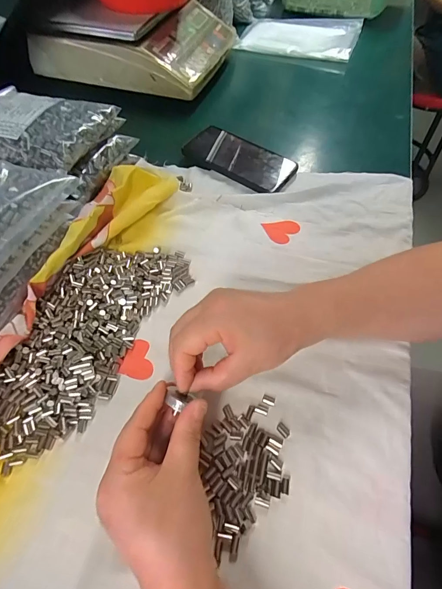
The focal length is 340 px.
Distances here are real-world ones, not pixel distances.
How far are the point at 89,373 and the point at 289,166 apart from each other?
0.374 m

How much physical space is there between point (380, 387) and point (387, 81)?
2.048 feet

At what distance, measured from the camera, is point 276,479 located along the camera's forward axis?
0.271m

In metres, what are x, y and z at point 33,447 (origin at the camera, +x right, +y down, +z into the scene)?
(-0.156, 0.126, 0.284)

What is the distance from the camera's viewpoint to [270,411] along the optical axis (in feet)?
0.982

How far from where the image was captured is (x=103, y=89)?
595 millimetres

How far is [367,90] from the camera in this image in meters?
0.615

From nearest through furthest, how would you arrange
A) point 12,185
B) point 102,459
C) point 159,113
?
point 102,459, point 12,185, point 159,113

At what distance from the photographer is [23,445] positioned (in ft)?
0.932

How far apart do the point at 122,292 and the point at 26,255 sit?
10.0 centimetres

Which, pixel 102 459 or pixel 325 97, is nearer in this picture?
pixel 102 459

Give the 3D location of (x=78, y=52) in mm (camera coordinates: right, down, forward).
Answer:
(-244, -416, 551)

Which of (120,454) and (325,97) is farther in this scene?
(325,97)

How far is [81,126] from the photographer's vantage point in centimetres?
38.9

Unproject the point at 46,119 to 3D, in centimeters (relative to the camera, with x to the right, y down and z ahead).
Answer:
(-20.3, -20.5, 37.8)

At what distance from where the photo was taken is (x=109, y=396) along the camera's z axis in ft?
1.007

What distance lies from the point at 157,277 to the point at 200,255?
0.058 m

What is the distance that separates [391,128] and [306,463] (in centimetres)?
53.3

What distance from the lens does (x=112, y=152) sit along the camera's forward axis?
0.429 meters

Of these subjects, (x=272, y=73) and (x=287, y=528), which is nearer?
(x=287, y=528)

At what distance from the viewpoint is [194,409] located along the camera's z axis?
244 mm

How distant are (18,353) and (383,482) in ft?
1.097

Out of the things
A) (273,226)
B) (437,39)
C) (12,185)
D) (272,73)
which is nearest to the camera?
(12,185)
